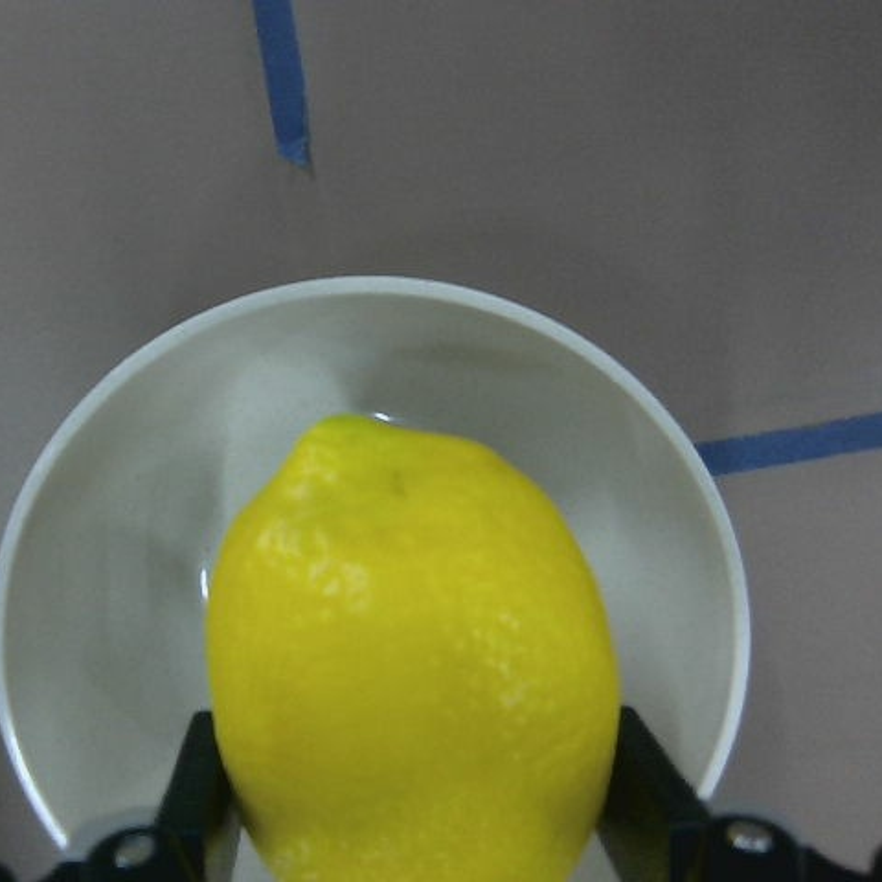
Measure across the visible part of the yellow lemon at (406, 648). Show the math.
True size ~ 6.2 cm
Opposite edges: (206, 648), (612, 648)
Size in the image = 612 - 206 = 406 px
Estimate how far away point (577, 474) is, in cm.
21.4
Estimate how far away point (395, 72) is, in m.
0.22
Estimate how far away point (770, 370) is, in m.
0.23
